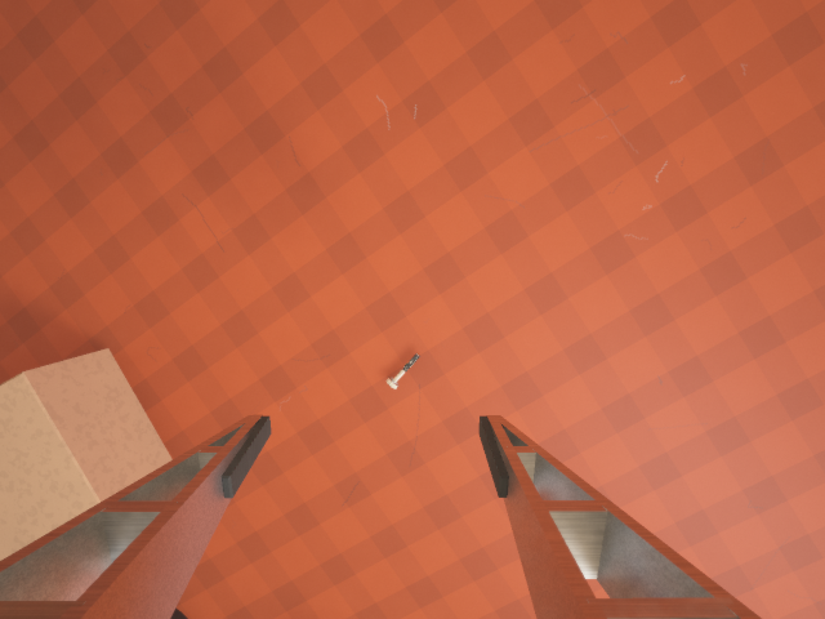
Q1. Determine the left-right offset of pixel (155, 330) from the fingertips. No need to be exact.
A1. 134 millimetres to the left

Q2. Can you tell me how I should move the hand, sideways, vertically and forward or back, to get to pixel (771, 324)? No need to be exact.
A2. 187 millimetres to the right, 11 millimetres up, 70 millimetres forward

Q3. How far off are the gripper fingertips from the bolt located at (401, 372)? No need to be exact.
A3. 85 millimetres

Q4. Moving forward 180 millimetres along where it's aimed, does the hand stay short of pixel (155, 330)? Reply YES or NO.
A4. NO

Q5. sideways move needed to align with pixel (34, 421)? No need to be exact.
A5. 166 millimetres to the left

